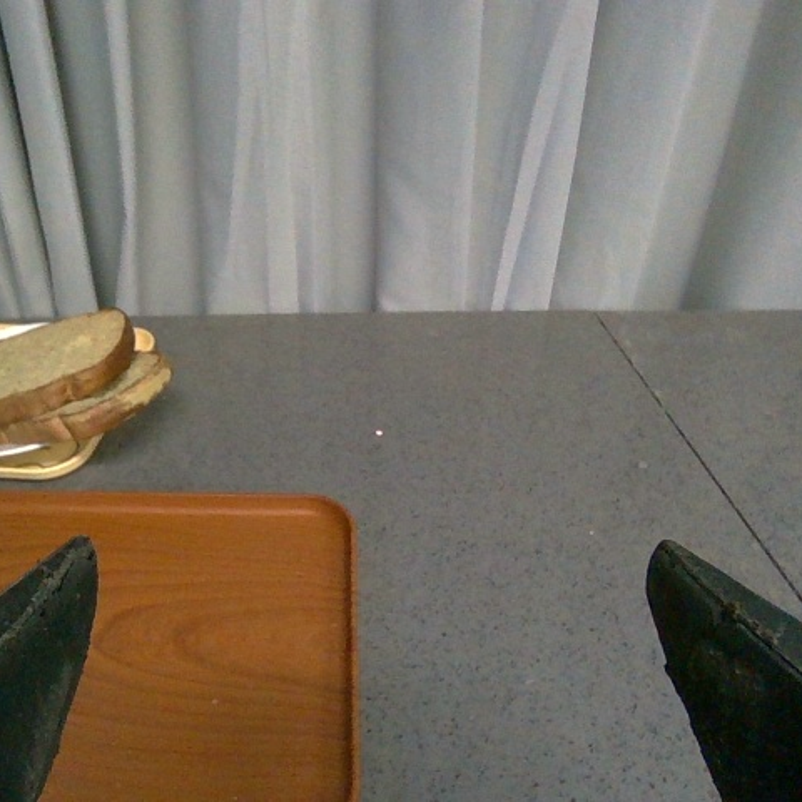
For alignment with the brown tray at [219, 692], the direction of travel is left.
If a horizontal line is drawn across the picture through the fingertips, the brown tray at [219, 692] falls below it.
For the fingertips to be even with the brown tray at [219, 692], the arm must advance 6 inches.
